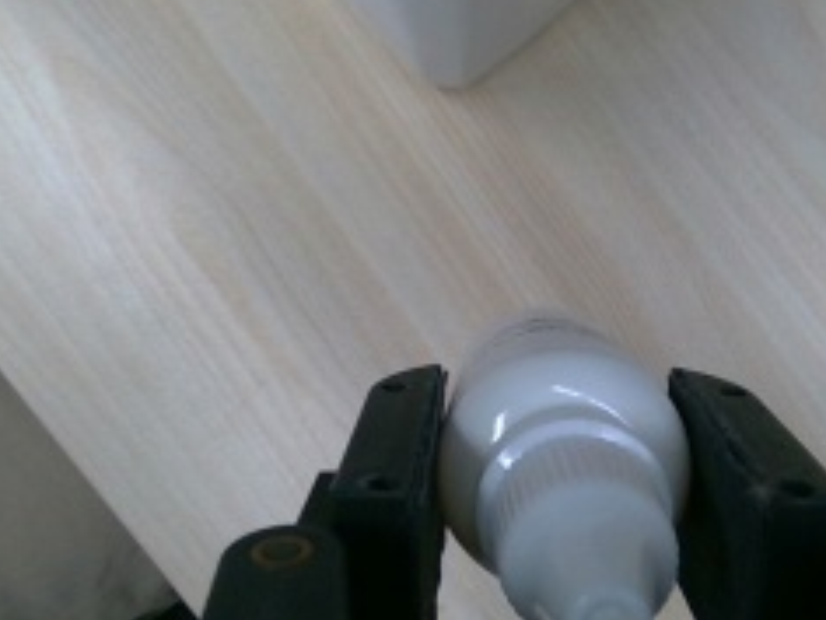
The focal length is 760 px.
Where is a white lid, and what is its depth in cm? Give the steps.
Location: (579, 534)
Edge pixels: (499, 491), (669, 588)
Apparent size = √((669 - 499)² + (588 - 491)²) = 196 px
Physical size ≈ 1.9 cm
Distance from the camera = focal length × physical size / apparent size = 760 × 1.9 / 196 = 7.4 cm
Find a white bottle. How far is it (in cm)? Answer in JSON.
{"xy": [565, 457], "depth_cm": 7.9}
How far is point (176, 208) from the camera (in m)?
0.215
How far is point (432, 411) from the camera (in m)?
0.097
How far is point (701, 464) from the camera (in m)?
0.090
